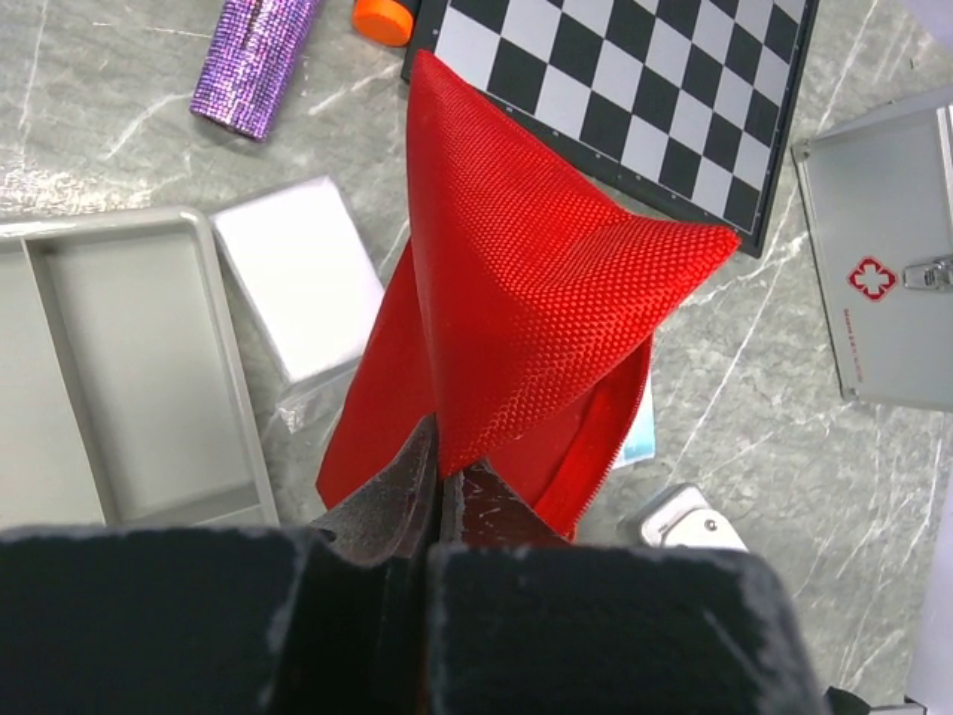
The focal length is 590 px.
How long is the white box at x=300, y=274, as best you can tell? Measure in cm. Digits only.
9.3
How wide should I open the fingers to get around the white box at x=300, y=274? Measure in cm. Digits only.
6.6
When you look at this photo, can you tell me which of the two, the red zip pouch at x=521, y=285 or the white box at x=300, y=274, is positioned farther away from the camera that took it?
white box
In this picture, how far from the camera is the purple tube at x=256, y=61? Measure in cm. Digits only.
26.7
